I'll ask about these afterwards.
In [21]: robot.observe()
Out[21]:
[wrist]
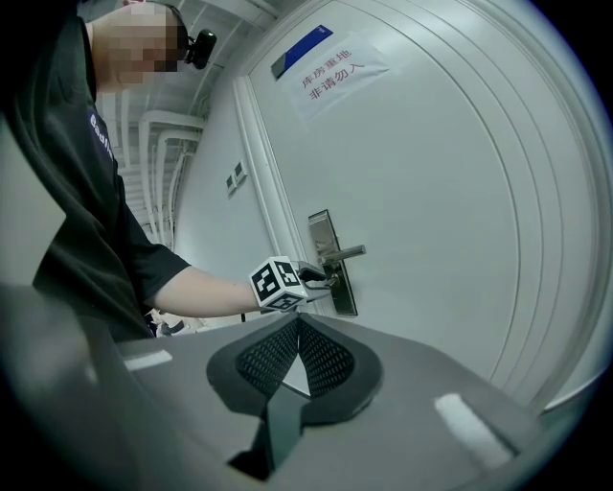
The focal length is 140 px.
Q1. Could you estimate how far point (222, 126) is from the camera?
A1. approx. 0.671 m

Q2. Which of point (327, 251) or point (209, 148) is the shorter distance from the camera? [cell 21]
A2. point (327, 251)

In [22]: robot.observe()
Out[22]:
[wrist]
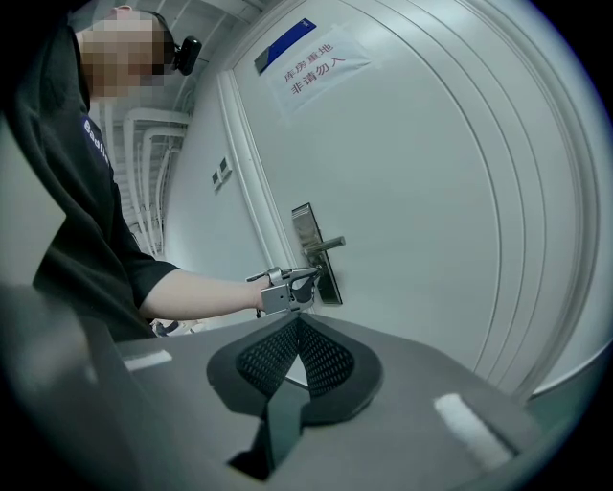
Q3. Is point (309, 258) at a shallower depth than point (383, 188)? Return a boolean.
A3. false

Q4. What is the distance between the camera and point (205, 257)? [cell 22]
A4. approx. 1.011 m

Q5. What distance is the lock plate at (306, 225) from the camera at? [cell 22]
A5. approx. 0.434 m

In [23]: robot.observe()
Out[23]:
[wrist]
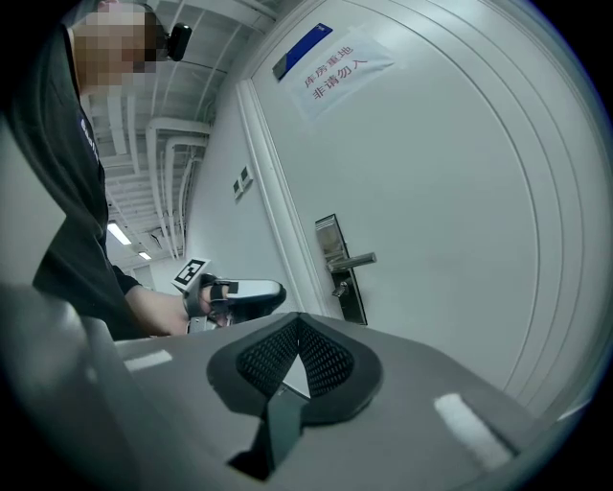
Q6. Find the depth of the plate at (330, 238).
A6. approx. 0.398 m

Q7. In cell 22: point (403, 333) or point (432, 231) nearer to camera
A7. point (432, 231)

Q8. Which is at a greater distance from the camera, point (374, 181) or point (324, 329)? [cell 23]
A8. point (374, 181)

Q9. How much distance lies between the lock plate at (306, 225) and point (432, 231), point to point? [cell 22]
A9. approx. 0.331 m

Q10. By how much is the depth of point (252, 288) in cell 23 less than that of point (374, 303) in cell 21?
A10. 0.179 m

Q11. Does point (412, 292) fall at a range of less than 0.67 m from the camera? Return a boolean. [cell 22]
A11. true

